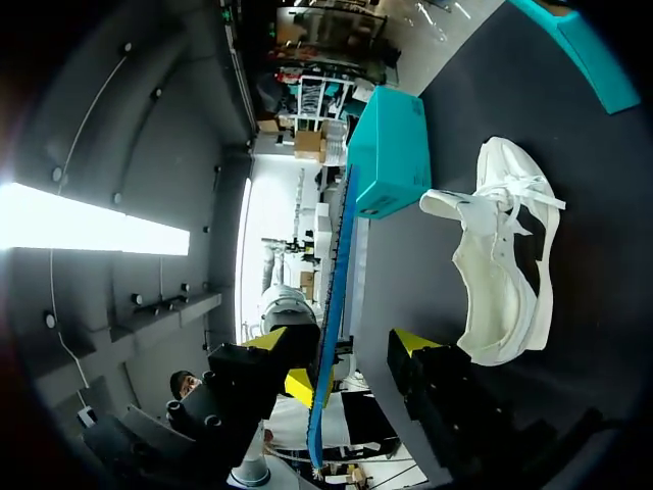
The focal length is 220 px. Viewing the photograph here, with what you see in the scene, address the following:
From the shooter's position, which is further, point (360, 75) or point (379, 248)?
point (360, 75)

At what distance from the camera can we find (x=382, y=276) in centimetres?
73.4

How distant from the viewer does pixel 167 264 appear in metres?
2.778

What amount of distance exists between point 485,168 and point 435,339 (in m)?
0.338

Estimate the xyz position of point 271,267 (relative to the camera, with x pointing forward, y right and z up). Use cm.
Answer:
(169.8, -56.6, -13.6)

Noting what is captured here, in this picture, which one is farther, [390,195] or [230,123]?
[230,123]

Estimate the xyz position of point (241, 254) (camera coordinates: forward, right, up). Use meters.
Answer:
(4.434, -2.222, -0.073)

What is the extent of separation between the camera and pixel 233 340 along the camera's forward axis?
4384 millimetres

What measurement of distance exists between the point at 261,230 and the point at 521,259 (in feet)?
15.518

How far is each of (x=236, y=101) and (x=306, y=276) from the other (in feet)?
12.758

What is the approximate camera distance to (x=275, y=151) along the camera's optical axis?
4.506m

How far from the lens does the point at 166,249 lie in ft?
5.392

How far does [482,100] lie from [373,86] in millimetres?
3096

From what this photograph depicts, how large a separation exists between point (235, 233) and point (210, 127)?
8.082 ft

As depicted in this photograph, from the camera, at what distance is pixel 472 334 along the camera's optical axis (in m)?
0.188

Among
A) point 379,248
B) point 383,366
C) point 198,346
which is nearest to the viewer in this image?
point 383,366

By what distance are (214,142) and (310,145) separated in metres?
2.806

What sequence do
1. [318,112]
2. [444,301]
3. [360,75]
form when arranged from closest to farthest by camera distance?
[444,301]
[360,75]
[318,112]

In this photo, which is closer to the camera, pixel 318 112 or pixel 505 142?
pixel 505 142

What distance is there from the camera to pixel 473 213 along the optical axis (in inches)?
6.16

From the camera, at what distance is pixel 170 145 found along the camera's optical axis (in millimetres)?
2272

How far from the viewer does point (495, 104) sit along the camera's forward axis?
0.225 m

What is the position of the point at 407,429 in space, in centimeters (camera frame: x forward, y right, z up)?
(39.7, 17.5, -46.5)
